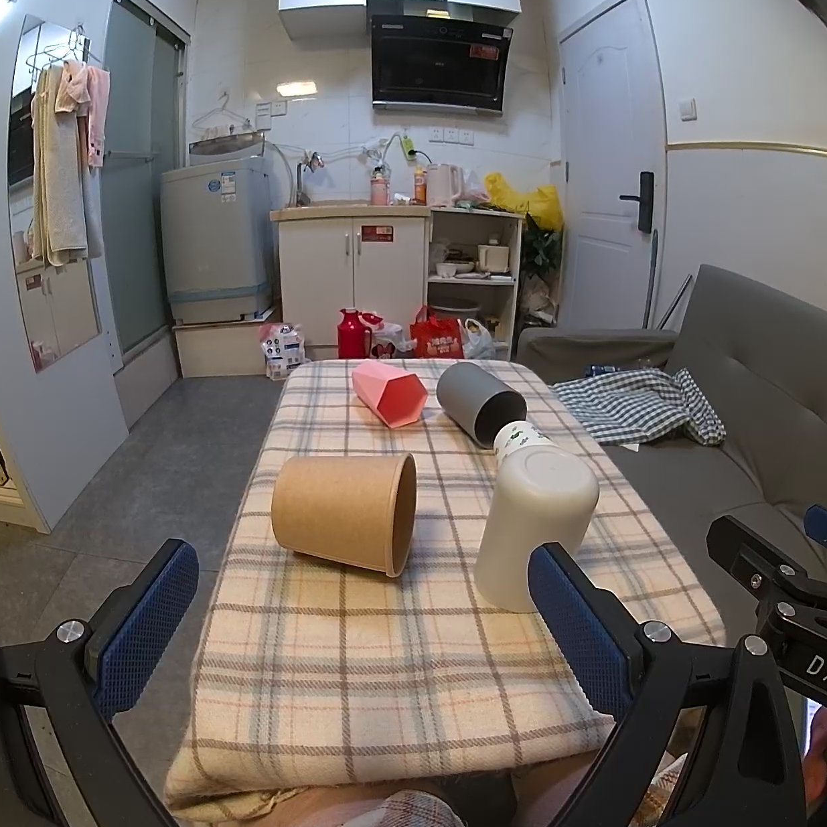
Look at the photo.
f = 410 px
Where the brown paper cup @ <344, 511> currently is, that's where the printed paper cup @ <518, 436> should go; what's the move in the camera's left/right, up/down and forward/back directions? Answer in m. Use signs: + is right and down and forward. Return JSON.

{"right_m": -0.155, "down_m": 0.046, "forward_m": -0.098}

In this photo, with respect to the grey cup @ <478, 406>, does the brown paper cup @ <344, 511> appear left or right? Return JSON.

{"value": "left"}

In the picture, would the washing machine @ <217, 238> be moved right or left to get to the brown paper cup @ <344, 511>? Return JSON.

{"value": "right"}

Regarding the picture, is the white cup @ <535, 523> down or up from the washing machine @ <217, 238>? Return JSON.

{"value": "down"}

